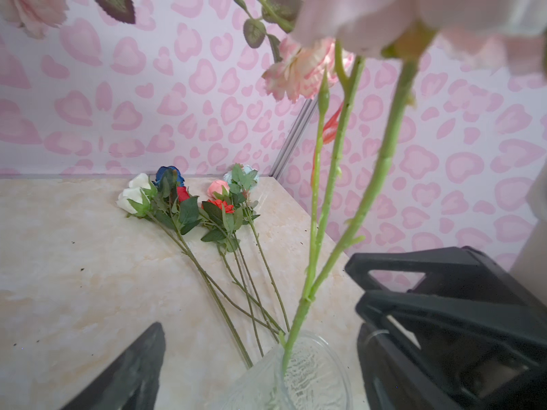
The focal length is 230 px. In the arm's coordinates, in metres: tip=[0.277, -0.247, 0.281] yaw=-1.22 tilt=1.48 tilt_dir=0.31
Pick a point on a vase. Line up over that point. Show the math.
Vase: pixel (314, 383)
Where the gripper would land: (257, 337)
Error right in the picture ≈ 0.089 m
Error up in the picture ≈ 0.029 m, after correcting for the viewing angle (in raw pixels, the point is below the landing spot)
Picture right, in the arm's axes = (cos(yaw), sin(yaw)) = (cos(-1.22), sin(-1.22)) = (0.344, -0.939)
Picture up, in the arm's axes = (-sin(yaw), cos(yaw)) = (0.939, 0.344)
Move = error right × picture right + error up × picture up = 0.089 × (0.344, -0.939) + 0.029 × (0.939, 0.344) = (0.058, -0.074) m
New position = tip + move = (0.277, -0.247) + (0.058, -0.074) = (0.335, -0.321) m
Distance to move = √(0.058² + (-0.074)²) = 0.094 m
Lined up already (within 0.02 m)? 0.094 ≥ 0.02, so no
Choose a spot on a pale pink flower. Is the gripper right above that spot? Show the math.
Pale pink flower: pixel (36, 14)
Where the gripper would land: (257, 337)
Error right in the picture ≈ -0.196 m
Error up in the picture ≈ 0.163 m
Picture right, in the arm's axes = (cos(yaw), sin(yaw)) = (cos(-1.22), sin(-1.22)) = (0.344, -0.939)
Picture up, in the arm's axes = (-sin(yaw), cos(yaw)) = (0.939, 0.344)
Move = error right × picture right + error up × picture up = -0.196 × (0.344, -0.939) + 0.163 × (0.939, 0.344) = (0.086, 0.240) m
New position = tip + move = (0.277, -0.247) + (0.086, 0.240) = (0.363, -0.007) m
Distance to move = √(0.086² + 0.240²) = 0.255 m
Lined up (within 0.02 m)? 0.255 ≥ 0.02, so no
